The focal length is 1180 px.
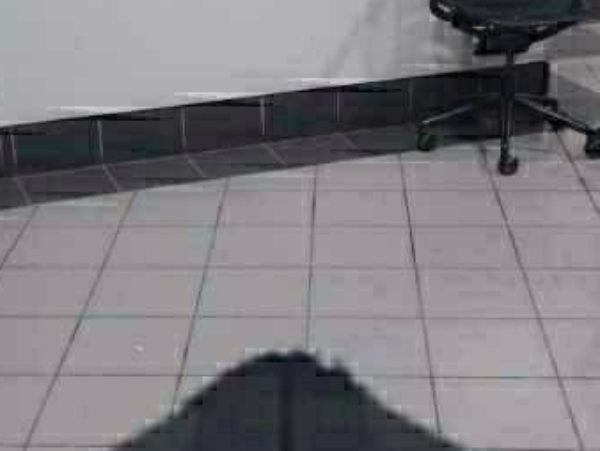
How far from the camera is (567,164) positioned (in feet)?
12.069

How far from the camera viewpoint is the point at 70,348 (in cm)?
268.1

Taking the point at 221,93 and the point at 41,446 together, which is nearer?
the point at 41,446

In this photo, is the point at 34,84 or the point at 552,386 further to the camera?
the point at 34,84

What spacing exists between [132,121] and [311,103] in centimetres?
59.0

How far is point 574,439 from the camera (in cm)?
229.8

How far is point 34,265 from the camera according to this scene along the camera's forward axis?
309.7 centimetres

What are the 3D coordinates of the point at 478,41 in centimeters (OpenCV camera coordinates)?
(56.3, -57.7, 378.5)

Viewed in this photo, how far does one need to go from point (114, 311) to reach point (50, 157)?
0.969 meters

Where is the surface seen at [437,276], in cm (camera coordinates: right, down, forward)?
(34.7, 12.8, 297.6)

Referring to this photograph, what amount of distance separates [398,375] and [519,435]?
12.98 inches

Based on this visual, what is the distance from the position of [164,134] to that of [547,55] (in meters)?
1.393

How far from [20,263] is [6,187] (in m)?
0.553

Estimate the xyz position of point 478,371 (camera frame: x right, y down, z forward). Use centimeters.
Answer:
(38.8, 31.8, 254.3)

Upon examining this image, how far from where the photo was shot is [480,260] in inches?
120.37

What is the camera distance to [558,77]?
4.522m

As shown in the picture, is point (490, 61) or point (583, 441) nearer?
point (583, 441)

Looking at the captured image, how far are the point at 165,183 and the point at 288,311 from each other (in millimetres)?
919

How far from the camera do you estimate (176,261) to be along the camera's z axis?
3.087 meters

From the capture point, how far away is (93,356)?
265.3cm

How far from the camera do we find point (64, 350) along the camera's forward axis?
8.797ft
